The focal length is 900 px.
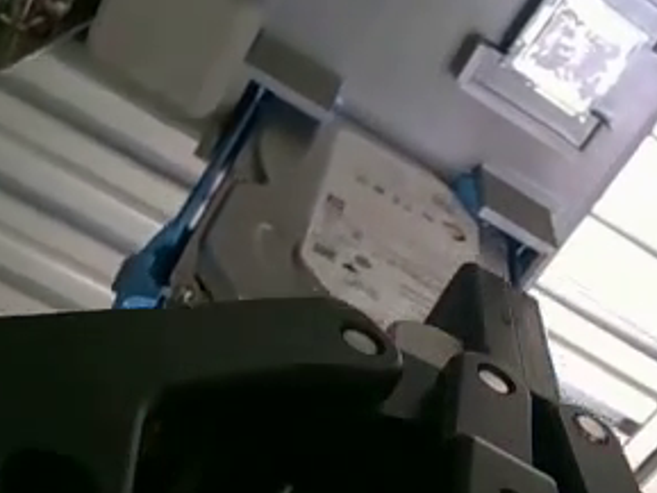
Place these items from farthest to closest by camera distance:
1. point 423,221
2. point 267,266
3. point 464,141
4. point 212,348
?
point 464,141 → point 423,221 → point 267,266 → point 212,348

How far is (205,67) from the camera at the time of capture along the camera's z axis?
0.648ft

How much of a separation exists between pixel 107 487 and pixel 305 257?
0.568ft

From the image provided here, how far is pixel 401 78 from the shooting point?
1.084 feet

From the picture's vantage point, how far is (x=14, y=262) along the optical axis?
391mm

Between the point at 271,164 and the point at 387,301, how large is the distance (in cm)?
5.9

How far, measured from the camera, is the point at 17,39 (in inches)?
9.88

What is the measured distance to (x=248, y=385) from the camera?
0.09 m

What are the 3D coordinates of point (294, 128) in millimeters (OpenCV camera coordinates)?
(-10, -38, 306)

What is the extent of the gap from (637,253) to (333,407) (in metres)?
0.28

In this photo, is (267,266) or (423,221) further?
(423,221)

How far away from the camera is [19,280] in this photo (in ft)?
1.30

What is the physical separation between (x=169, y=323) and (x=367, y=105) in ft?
0.81

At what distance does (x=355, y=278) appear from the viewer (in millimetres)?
250

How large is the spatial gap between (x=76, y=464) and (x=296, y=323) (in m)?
0.04

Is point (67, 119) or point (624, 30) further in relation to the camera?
point (67, 119)

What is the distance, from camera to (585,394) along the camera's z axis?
391 mm

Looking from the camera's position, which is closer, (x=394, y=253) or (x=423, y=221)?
(x=394, y=253)

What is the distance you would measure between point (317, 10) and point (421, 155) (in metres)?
0.06

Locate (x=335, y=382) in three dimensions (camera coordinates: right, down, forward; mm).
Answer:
(1, 15, 101)

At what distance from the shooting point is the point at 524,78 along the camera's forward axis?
0.32 metres

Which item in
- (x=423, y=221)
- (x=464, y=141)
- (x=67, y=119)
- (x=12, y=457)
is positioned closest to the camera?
(x=12, y=457)

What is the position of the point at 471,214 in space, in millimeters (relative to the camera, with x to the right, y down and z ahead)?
(52, -11, 327)
